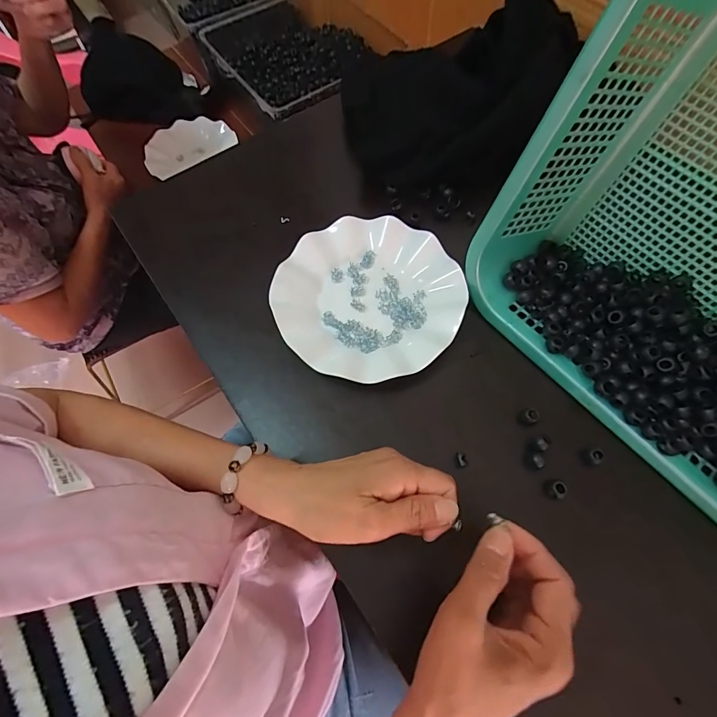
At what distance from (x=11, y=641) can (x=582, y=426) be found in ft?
1.289

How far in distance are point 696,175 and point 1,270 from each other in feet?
2.609

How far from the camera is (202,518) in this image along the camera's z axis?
0.756ft

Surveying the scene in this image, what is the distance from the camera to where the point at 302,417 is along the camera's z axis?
357mm

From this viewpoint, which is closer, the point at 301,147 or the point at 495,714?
the point at 495,714

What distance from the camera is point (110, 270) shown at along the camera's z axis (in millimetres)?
723

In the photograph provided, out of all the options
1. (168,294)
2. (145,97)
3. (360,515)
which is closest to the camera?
(360,515)

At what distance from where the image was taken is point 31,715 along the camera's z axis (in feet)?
0.446

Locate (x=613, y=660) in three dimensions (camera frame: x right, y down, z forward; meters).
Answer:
(0.185, 0.219, 0.275)

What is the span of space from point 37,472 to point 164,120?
0.857 m

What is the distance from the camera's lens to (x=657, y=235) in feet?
1.074

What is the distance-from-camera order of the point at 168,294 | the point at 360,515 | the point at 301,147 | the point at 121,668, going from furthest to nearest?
the point at 301,147 → the point at 168,294 → the point at 360,515 → the point at 121,668

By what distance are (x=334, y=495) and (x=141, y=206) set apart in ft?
1.359

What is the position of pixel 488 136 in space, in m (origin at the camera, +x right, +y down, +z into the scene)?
(0.140, -0.240, 0.409)

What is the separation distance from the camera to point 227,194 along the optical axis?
1.468 ft

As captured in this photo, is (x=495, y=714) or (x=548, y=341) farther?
(x=548, y=341)

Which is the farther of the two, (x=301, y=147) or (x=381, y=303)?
(x=301, y=147)

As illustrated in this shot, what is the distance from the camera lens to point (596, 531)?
0.312 meters

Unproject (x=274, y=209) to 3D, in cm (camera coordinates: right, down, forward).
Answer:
(-9.7, -17.2, 43.7)

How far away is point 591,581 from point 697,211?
0.306 meters

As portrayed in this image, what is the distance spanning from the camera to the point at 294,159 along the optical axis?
17.99 inches

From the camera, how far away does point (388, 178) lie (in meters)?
0.442

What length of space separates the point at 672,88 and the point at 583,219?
0.355ft
